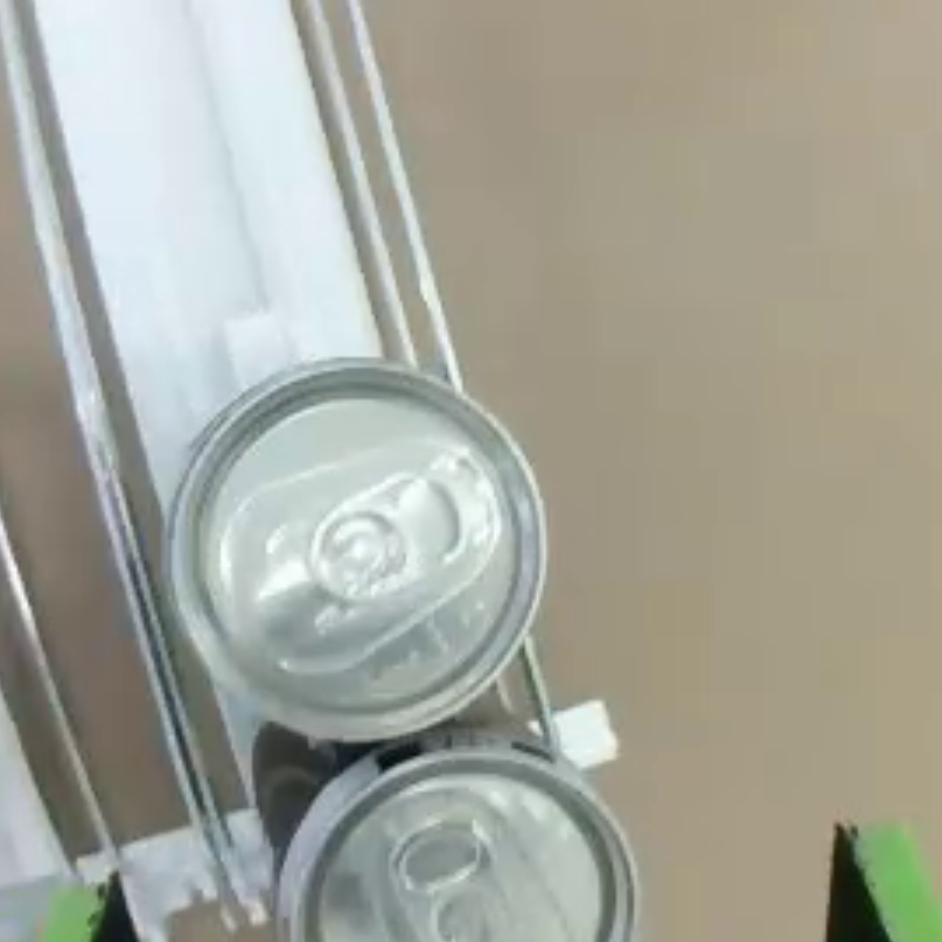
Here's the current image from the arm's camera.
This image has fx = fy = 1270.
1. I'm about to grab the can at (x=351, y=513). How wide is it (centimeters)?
Approximately 5.5 cm
